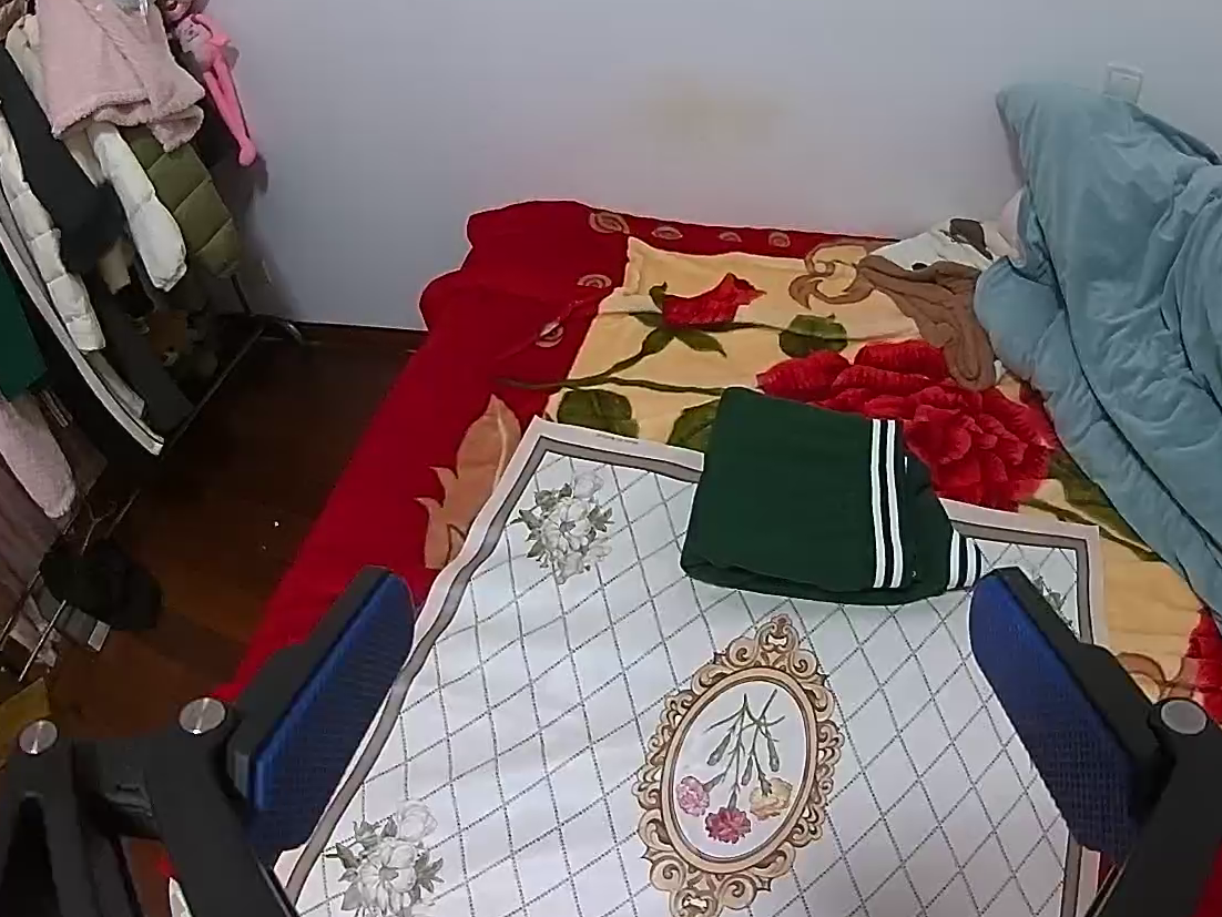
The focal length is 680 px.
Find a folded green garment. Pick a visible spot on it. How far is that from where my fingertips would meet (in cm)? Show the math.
Where the fingertips would meet: pixel (688, 541), depth ≈ 13.1 cm
Folded green garment: pixel (805, 508), depth ≈ 74.8 cm
Forward = object depth - fingertip depth = 74.8 - 13.1 = 61.7 cm
Right of the fingertips ≈ 13.1 cm
Down from the fingertips ≈ 12.8 cm
Total distance = √(forward² + right² + down²) = √(61.7² + 13.1² + 12.8²) = 64.4 cm
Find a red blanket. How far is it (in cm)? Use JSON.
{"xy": [484, 375], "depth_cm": 98.5}
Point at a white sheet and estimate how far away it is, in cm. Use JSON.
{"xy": [572, 730], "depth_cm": 61.1}
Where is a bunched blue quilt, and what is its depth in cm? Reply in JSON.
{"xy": [1215, 375], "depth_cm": 66.7}
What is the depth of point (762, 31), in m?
1.035
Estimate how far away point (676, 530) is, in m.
0.798
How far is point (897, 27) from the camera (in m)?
0.979
